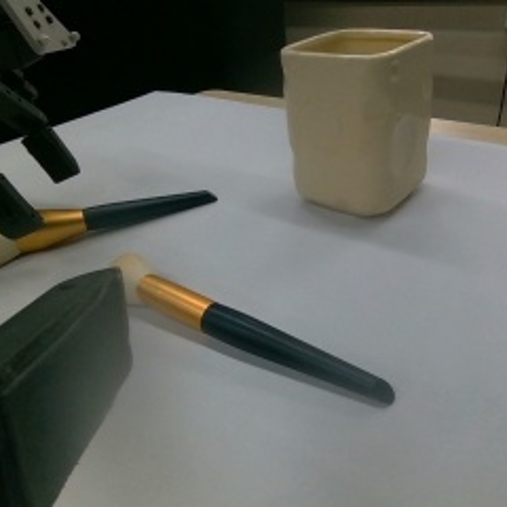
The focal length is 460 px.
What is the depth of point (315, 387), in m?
0.204
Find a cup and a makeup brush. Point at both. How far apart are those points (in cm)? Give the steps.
Cup: pixel (355, 68), depth ≈ 26.0 cm
Makeup brush: pixel (155, 290), depth ≈ 24.4 cm
Difference across the image ≈ 16.5 cm
Depth difference = 26.0 - 24.4 = 1.6 cm
Total distance = √(difference across the image² + depth difference²) = √(16.5² + 1.6²) = 16.6 cm
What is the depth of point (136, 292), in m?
0.247
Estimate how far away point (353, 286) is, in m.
0.261
